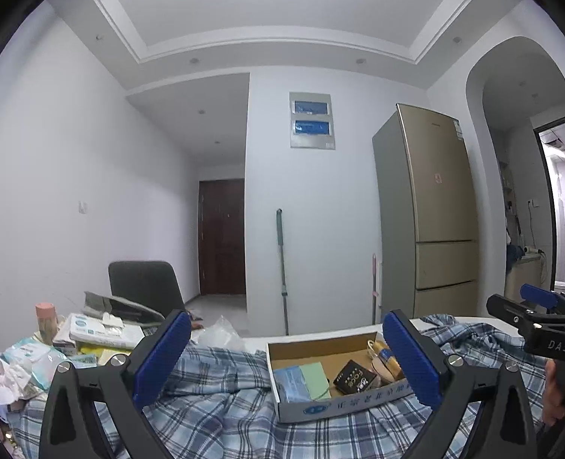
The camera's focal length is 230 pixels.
how far is it the blue plaid shirt at (227, 415) to the black chair at (145, 287)
Answer in metres.

0.81 metres

Camera distance of the black chair at (145, 287), in metres?

0.84 metres

the spot at (255, 419) or the spot at (380, 188) nearer to camera

The spot at (255, 419)

Which object, the blue plaid shirt at (227, 415) or the spot at (304, 79), has more distance to the camera?

The spot at (304, 79)

How far from the camera would you say the shallow cardboard box at (340, 405) is, in metres?

0.22 metres

